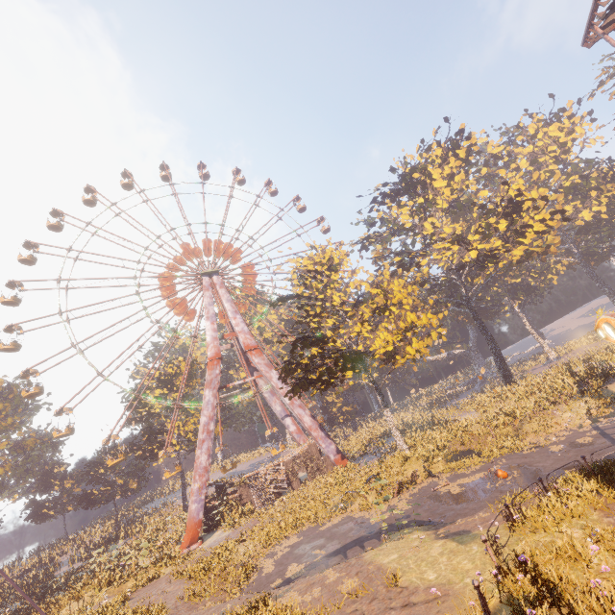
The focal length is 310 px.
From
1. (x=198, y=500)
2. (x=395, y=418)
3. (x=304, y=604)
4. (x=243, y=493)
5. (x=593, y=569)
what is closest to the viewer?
(x=593, y=569)

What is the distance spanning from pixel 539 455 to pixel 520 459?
1005 millimetres

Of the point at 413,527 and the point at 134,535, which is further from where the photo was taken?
the point at 134,535

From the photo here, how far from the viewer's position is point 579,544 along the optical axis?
755 centimetres

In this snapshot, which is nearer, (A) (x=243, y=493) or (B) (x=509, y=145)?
(A) (x=243, y=493)

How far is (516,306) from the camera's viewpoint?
5138 cm

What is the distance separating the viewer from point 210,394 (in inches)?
1239

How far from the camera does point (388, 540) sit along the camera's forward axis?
13.7 meters

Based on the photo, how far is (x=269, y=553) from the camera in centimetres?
1842

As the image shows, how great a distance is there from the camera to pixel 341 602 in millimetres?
9547

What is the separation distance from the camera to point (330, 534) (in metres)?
17.5

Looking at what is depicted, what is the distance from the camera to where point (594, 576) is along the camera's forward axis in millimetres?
6969

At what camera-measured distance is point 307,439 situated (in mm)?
38781

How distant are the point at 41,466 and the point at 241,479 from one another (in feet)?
149

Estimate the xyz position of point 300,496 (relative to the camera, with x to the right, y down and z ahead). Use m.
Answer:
(-0.64, 16.86, 27.45)

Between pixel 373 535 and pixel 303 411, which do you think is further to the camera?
pixel 303 411

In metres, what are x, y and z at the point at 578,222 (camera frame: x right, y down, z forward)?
(38.54, -12.07, 43.66)

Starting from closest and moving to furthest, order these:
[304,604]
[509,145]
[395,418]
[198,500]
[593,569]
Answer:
[593,569] < [304,604] < [198,500] < [509,145] < [395,418]

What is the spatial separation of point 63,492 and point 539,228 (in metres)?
71.6

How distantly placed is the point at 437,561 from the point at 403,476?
38.8ft

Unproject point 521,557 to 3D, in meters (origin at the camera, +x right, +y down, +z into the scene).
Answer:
(5.56, 6.51, 8.00)

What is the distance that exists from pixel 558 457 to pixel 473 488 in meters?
4.56

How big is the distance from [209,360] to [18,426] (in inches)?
1546
